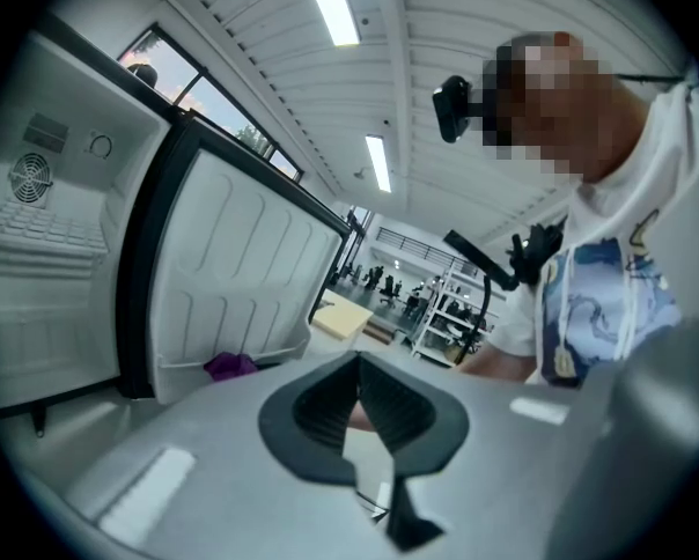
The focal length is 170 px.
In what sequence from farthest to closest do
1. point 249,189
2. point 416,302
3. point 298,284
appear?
point 416,302
point 298,284
point 249,189

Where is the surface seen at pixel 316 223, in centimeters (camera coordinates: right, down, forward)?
(-6.1, -10.3, 31.2)

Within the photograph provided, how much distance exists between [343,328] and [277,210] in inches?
38.12

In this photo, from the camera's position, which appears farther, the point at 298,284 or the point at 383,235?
the point at 383,235

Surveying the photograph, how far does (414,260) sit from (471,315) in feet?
5.721

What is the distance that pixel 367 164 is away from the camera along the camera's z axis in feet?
8.472

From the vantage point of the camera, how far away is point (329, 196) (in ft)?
12.869

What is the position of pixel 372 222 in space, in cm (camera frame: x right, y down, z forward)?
(56.1, -142.7, 421.4)

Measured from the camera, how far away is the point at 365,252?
4.344 meters

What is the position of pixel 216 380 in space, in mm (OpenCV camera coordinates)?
(-211, 163, 226)

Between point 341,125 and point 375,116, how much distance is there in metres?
0.572

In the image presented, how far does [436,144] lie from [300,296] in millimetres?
2228

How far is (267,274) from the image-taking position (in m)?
0.275

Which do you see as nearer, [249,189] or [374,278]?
[249,189]

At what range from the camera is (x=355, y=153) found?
2.390 m

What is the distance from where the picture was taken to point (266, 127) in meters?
1.996

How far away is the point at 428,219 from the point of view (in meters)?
3.528

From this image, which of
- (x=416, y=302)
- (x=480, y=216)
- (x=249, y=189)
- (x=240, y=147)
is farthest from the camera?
(x=416, y=302)

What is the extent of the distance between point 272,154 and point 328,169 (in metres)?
1.218

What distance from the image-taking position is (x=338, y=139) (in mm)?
2186

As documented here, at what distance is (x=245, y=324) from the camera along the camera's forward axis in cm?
27.7

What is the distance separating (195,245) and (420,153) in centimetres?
249.5

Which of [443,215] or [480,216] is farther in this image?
[443,215]
